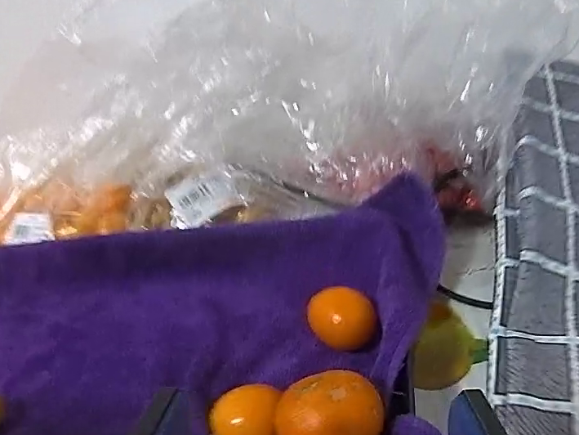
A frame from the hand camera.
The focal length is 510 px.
<question>Width of the smaller orange located at (343, 319) please.
A. 18 mm B. 32 mm C. 10 mm</question>
<answer>B</answer>
<question>Report the depth value at the smaller orange located at (343, 319).
A. 126 mm B. 957 mm C. 248 mm D. 487 mm</question>
<answer>C</answer>
